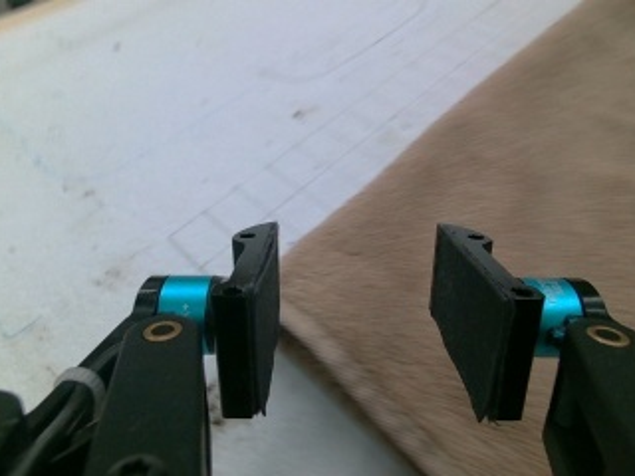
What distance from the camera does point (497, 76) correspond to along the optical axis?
0.788 feet

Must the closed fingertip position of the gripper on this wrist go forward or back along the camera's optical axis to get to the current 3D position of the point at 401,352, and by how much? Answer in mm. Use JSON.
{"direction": "forward", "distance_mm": 36}

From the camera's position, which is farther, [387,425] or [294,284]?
[294,284]

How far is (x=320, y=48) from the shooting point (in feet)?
0.92

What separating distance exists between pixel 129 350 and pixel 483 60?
266 mm

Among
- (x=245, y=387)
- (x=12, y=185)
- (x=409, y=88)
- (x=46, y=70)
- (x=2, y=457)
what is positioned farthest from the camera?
(x=46, y=70)

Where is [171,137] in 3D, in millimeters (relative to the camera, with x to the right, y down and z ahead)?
(-78, -54, 231)

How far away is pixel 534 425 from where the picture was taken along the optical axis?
0.12m

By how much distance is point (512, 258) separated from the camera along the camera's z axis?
0.551 ft

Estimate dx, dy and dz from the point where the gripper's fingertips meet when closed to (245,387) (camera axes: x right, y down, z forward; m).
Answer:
(-0.022, 0.020, -0.036)

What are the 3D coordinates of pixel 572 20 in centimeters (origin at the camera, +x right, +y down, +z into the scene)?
(15.9, -13.6, 26.7)

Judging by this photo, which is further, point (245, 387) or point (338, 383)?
point (338, 383)

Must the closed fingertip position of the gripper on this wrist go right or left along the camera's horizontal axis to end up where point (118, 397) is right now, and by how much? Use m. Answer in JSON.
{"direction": "left", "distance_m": 0.035}

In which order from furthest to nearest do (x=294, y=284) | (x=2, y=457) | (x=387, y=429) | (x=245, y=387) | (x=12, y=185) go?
(x=12, y=185) → (x=294, y=284) → (x=387, y=429) → (x=245, y=387) → (x=2, y=457)

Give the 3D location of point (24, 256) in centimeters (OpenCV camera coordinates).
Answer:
(-12.8, 0.8, 18.6)

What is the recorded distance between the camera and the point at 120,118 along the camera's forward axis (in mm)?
245

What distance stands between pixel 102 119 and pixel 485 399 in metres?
0.25

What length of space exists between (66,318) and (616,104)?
0.28m

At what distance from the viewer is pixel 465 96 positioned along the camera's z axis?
0.23 m

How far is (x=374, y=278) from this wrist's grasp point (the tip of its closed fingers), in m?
0.06

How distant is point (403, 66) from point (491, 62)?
0.05 meters

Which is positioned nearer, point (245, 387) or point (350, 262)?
point (245, 387)

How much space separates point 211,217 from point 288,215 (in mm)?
35

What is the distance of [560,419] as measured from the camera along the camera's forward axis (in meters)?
0.07

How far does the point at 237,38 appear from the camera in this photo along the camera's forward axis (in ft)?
0.96

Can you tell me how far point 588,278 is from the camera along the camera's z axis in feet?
0.53

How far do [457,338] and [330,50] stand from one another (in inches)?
9.25
